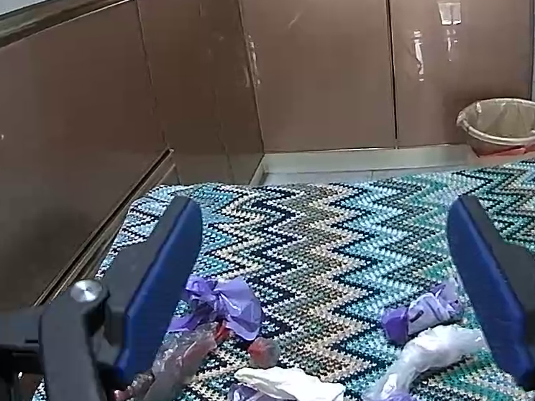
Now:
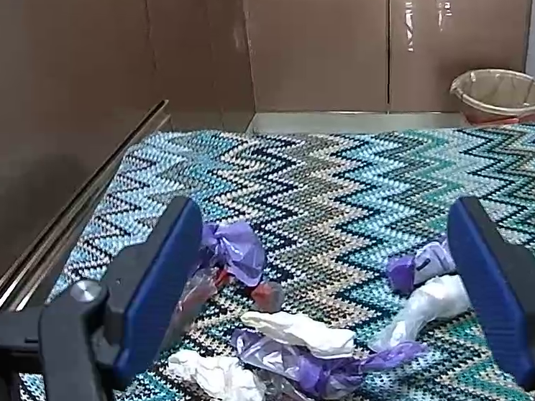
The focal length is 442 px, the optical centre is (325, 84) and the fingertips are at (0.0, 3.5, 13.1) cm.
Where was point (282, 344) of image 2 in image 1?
[275, 399]
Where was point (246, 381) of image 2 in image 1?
out of view
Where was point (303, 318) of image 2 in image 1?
[297, 372]
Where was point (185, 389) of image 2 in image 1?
out of view
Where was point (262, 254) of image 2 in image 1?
[259, 308]
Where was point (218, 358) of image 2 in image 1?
out of view
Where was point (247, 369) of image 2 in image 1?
out of view
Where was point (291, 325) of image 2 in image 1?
[284, 381]
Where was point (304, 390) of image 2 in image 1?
out of view
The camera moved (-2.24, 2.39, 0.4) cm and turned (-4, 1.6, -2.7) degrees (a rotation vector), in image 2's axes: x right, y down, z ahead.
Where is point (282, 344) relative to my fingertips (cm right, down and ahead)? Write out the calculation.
In image 1: (275, 399)
Lens distortion: too large to triangulate
Estimated depth ≈ 25.2 cm
Right of the camera ≈ -2.8 cm
Down from the camera ≈ 17.0 cm
Offset = (right, down, depth) - fingertips = (-2.8, 17.0, 25.2) - (0.0, 3.5, 13.1) = (-2.8, 13.5, 12.1) cm
Between the fingers? no
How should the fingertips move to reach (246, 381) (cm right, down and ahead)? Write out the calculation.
In image 1: out of view, so can't triangulate
Estimated depth ≈ 23.7 cm
Right of the camera ≈ -5.1 cm
Down from the camera ≈ 19.3 cm
Offset = (right, down, depth) - fingertips = (-5.1, 19.3, 23.7) - (0.0, 3.5, 13.1) = (-5.1, 15.8, 10.6) cm
Between the fingers? no
